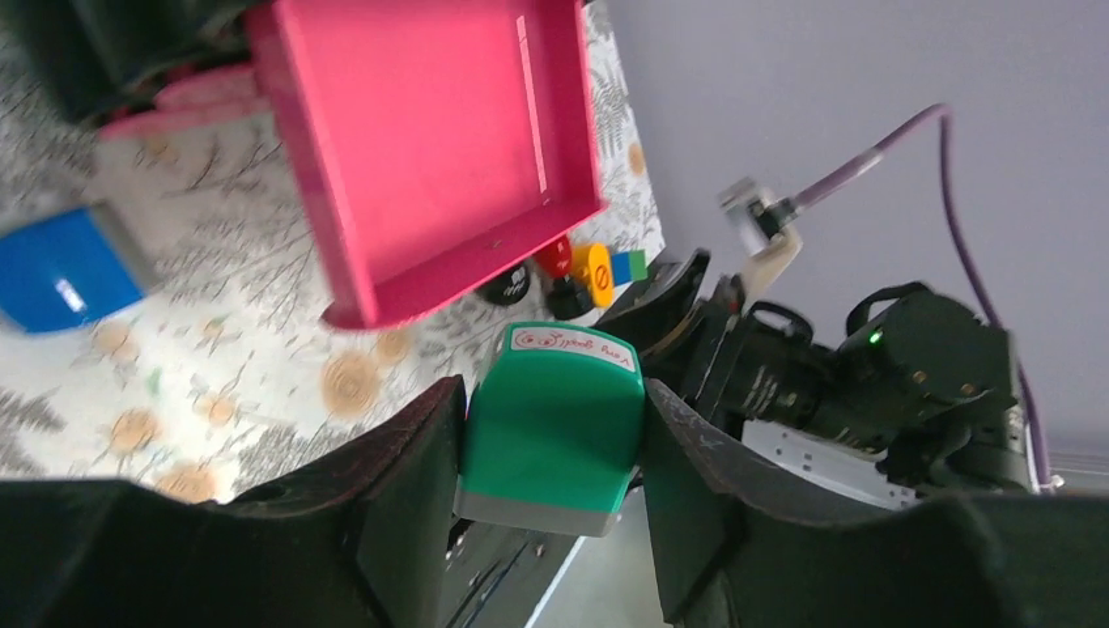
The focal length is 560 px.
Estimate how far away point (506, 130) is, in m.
0.280
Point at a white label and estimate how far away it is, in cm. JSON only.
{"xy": [532, 339], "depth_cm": 12.8}
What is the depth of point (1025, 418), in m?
0.349
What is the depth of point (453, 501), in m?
0.125
